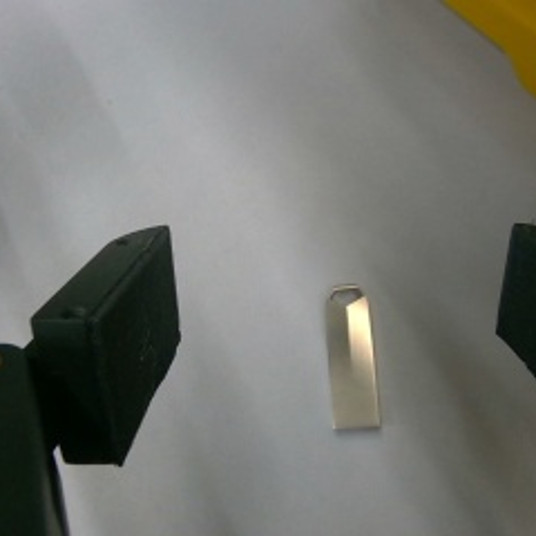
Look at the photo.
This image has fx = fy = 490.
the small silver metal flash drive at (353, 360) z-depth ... 5 in
